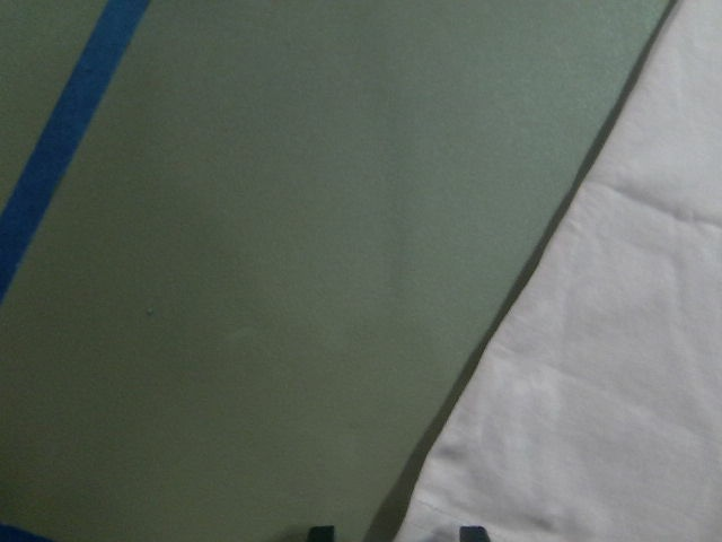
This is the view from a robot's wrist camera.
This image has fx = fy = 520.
- Does the surface at column 616, row 37 or the surface at column 2, row 414 sit farther from the camera?
[a] the surface at column 2, row 414
[b] the surface at column 616, row 37
- [b]
- Guess how far the surface at column 544, row 524 is from the lens.
[a] 24.8cm
[b] 16.3cm
[c] 10.8cm
[d] 37.6cm
- [b]
- How far away from the viewer does the surface at column 166, row 333 sit?
[a] 14.9cm
[b] 8.7cm
- [a]
- what depth is the surface at column 199, row 324 at
[a] 15.0cm
[b] 27.9cm
[c] 51.9cm
[d] 8.1cm
- [a]
- Calculate the distance from the surface at column 199, row 324 to the surface at column 544, row 524.
[a] 28.5cm
[b] 18.7cm
[c] 12.2cm
- [c]
- Can you measure the surface at column 614, row 46 to the surface at column 616, row 37?
- 0.3cm
